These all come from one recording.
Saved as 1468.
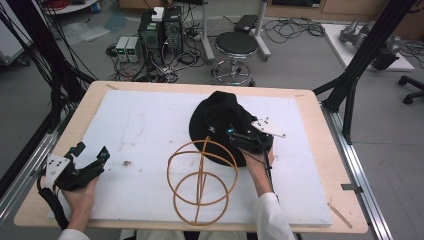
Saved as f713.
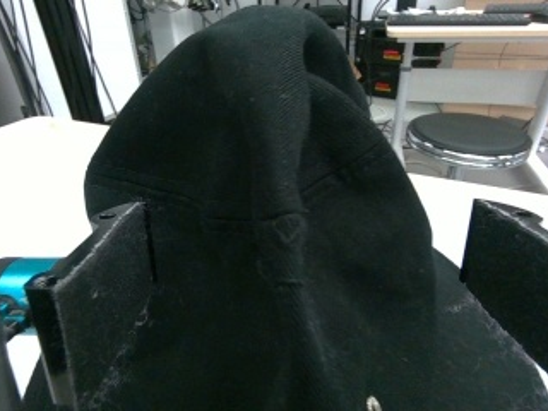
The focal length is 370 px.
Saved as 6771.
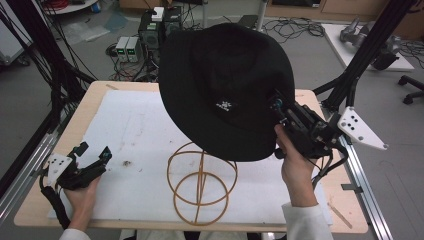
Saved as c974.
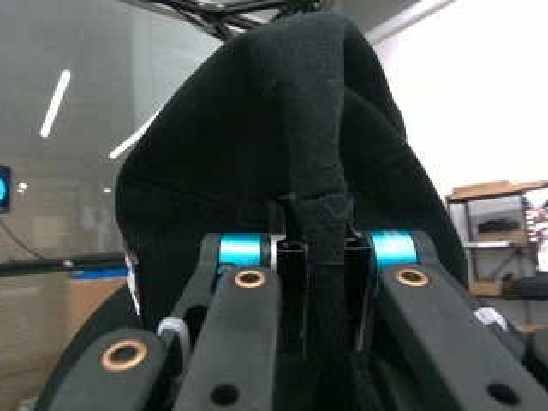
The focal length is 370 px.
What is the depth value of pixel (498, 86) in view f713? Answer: Around 162 cm.
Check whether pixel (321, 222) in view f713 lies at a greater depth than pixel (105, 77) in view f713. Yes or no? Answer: No
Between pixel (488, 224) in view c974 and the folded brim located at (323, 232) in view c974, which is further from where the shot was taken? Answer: I think pixel (488, 224) in view c974.
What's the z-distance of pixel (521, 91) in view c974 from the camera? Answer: It's about 291 cm away.
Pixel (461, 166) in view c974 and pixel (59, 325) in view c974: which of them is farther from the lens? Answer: Probably pixel (461, 166) in view c974.
